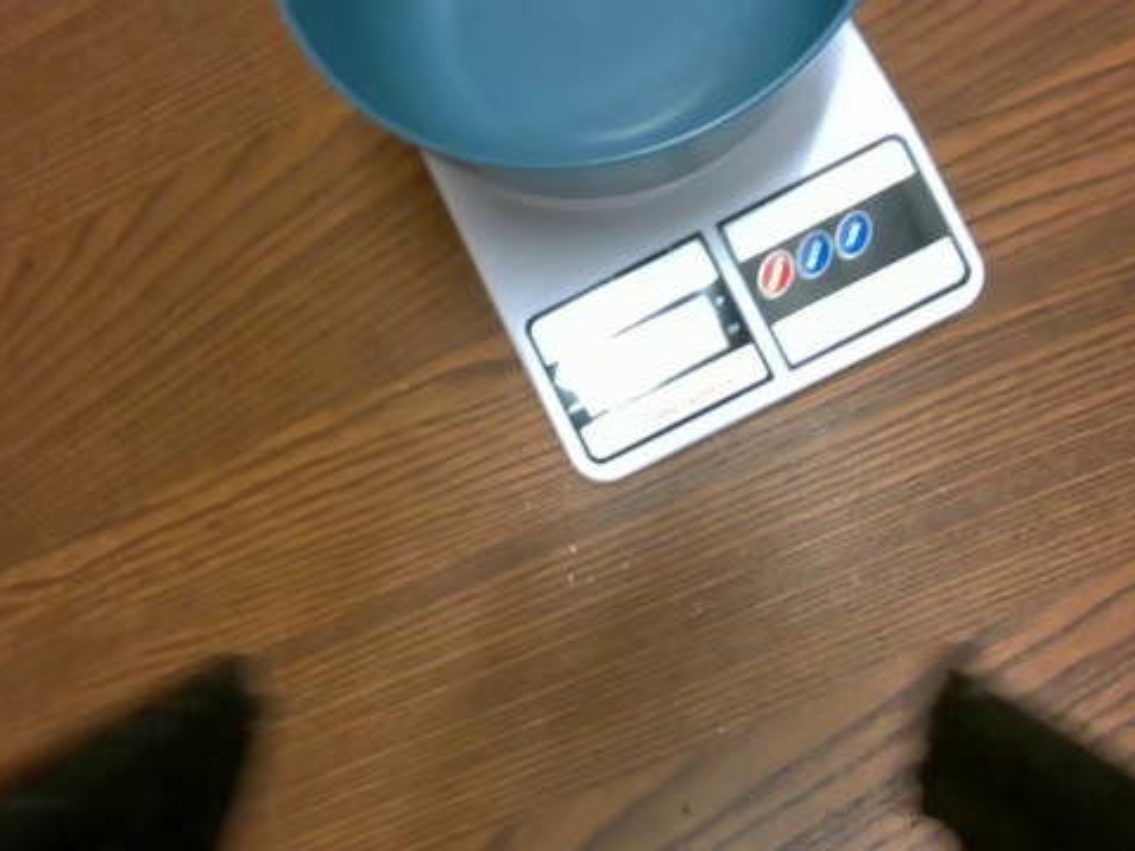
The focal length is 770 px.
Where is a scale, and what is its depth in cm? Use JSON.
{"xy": [696, 294], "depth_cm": 25.9}
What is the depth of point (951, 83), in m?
0.275
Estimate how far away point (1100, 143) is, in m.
0.267
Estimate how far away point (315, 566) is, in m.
0.286
